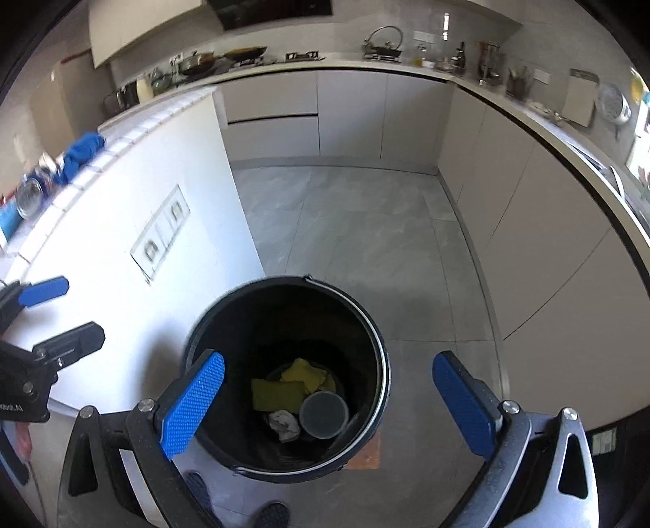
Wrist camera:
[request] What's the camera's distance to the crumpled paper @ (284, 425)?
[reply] 0.369 m
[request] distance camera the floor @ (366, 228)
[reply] 1.333 m
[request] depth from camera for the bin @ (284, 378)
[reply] 0.429 m
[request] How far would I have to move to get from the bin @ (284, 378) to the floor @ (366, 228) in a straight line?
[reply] 1.056 m
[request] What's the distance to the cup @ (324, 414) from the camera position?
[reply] 0.380 m
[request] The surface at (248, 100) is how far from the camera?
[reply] 1.287 m
